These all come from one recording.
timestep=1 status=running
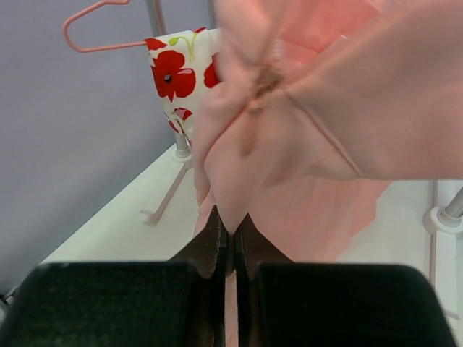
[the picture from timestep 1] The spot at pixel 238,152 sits 11.6 cm from the camera.
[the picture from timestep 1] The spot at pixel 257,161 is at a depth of 11.6 cm.
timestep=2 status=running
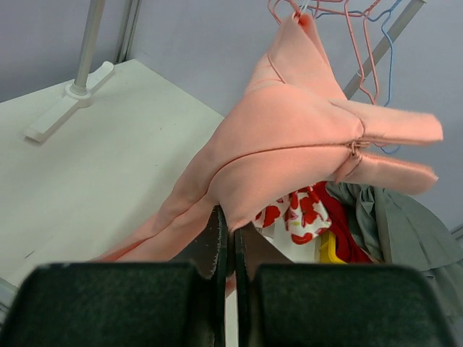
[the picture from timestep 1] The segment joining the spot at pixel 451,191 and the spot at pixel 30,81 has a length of 75.3 cm.
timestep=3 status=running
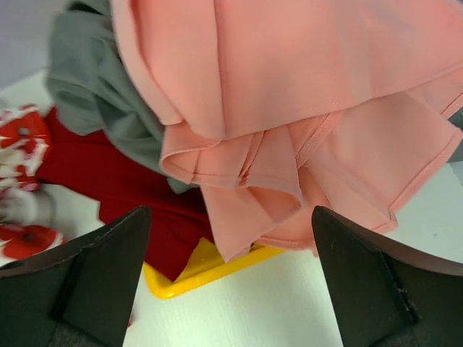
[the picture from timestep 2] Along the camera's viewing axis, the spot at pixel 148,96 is 81.2 cm out.
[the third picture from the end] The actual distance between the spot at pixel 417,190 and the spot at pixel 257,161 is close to 58.0 cm.
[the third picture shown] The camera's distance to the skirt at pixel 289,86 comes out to 20.0 cm.
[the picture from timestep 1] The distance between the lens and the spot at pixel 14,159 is 45.0 cm.
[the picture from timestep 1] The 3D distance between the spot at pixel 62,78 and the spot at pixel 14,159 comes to 15.2 cm.
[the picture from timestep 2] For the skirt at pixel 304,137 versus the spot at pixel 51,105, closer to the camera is the skirt at pixel 304,137.
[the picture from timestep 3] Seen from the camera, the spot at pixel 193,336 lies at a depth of 32.6 cm.
